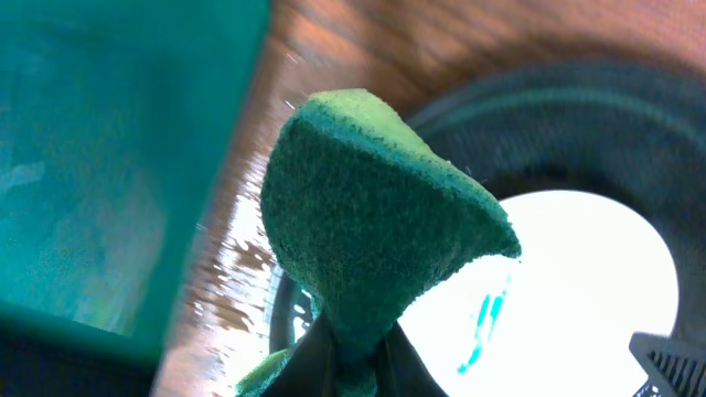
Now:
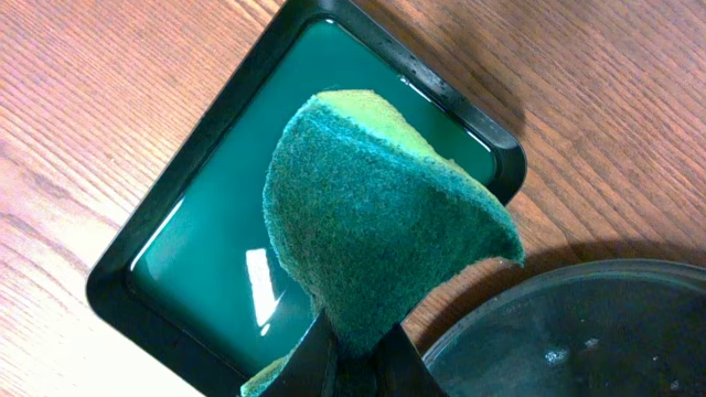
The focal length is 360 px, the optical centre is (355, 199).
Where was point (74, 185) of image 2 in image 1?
out of view
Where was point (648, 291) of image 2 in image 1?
[523, 111]
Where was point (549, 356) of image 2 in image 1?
hidden
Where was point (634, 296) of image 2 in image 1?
[508, 122]
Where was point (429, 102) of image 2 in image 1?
out of view
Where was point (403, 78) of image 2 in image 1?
out of view
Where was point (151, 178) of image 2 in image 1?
out of view
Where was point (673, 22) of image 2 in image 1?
out of view
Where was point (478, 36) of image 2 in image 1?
out of view
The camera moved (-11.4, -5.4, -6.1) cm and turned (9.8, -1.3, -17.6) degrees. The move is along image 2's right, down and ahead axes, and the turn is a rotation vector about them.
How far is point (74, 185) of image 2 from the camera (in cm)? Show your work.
Same point in image 1: out of view, so can't triangulate
Depth ~ 27.9 cm
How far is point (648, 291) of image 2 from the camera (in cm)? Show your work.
Same point in image 1: (523, 111)
Lens distortion: small
With the camera's turn undone = (523, 111) rotated by (-9.8, 1.3, 17.6) degrees = (540, 228)
Shift in x = 540 - 648 = -108 px
Pixels from centre = 540 - 355 = 185 px
Depth = (focal length * move right - pixels from centre * move ahead) / shift = (360 * (-11.4) - 185 * (-6.1)) / (-108) = (-4104 - (-1128.5)) / (-108) = -2975.5 / (-108) = 27.6 cm
